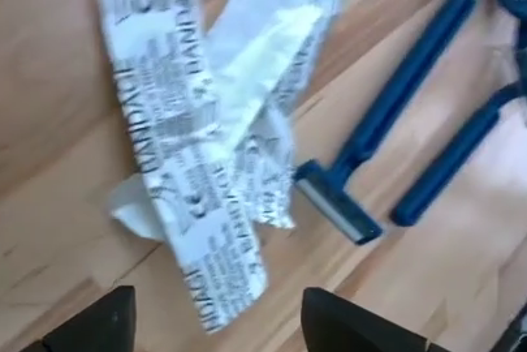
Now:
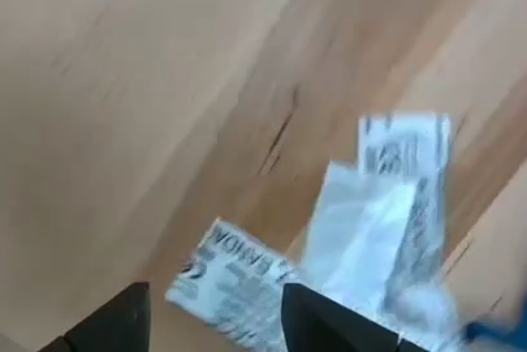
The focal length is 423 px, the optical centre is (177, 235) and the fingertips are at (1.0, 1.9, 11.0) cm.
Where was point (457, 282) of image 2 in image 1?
[300, 130]
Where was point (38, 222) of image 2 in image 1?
out of view
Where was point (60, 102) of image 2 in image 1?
out of view
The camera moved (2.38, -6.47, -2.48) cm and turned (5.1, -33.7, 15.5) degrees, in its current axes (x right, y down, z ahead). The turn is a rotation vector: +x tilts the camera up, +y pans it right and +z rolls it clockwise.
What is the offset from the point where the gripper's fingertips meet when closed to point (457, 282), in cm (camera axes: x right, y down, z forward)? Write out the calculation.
Same point in image 1: (300, 130)
Lens distortion: small
Corrected for the turn = (300, 130) rotated by (-5.1, 33.7, -15.5) degrees = (613, 49)
Disparity in y = 49 - 282 = -233 px
Pixels from centre = 49 - 235 = -186 px
Depth = (focal length * move down - pixels from centre * move ahead) / disparity = (423 * (-6.47) - (-186) * (-2.48)) / (-233) = (-2736.81 - 461.28) / (-233) = -3198.09 / (-233) = 13.7 cm
Right of the camera = (x - centre x) * depth / focal length = (457 - 177) * 13.7 / 423 = 9.1 cm
Down from the camera = (y - centre y) * depth / focal length = (282 - 235) * 13.7 / 423 = 1.5 cm
From the fingertips = (right, down, depth) - fingertips = (9.1, 1.5, 13.7) - (1.0, 1.9, 11.0) = (8.1, -0.4, 2.7) cm
Would the fingertips close on that exact spot? no
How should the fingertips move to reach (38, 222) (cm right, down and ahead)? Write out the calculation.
Same point in image 1: out of view, so can't triangulate
Depth: about 12.1 cm
Right of the camera = (x - centre x) * depth / focal length = (38 - 177) * 12.1 / 423 = -4.0 cm
Down from the camera = (y - centre y) * depth / focal length = (222 - 235) * 12.1 / 423 = -0.4 cm
From the fingertips = (right, down, depth) - fingertips = (-4.0, -0.4, 12.1) - (1.0, 1.9, 11.0) = (-5.0, -2.3, 1.1) cm
Would the fingertips close on that exact spot? no
